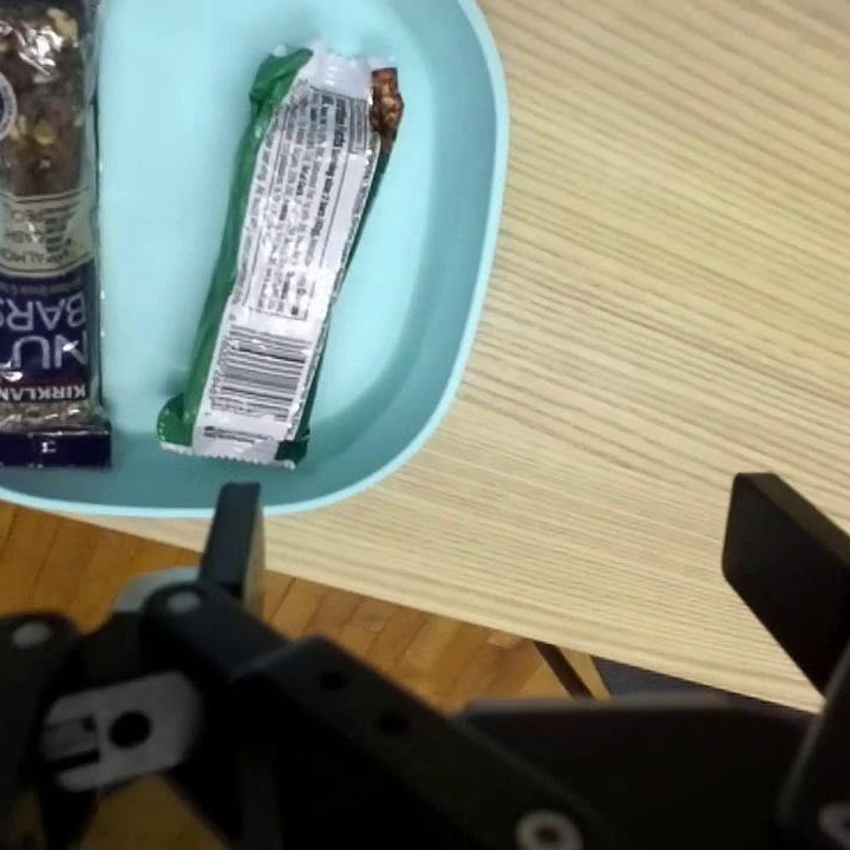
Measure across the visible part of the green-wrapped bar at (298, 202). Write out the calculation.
Real span ~ 13.5 cm
Endpoints: (226, 459), (340, 55)
Apparent span = sqrt((340 - 226)**2 + (459 - 55)**2) = 420 px
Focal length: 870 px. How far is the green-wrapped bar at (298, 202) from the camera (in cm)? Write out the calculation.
Depth = focal length * real span / apparent span = 870 * 13.5 / 420 = 28.0 cm
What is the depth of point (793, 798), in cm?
7.3
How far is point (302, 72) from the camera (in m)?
0.241
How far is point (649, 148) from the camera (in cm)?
27.0
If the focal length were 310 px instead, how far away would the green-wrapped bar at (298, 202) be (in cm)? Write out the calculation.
Depth = focal length * real span / apparent span = 310 * 13.5 / 420 = 10.0 cm
